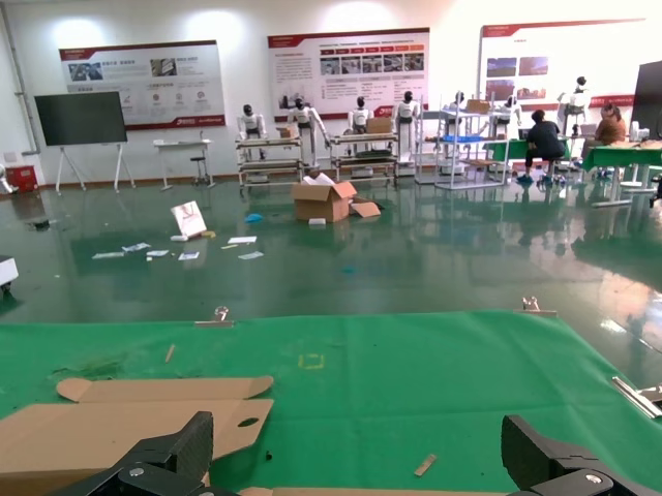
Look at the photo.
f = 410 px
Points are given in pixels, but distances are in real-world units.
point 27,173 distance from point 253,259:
5.3 m
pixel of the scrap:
424,466
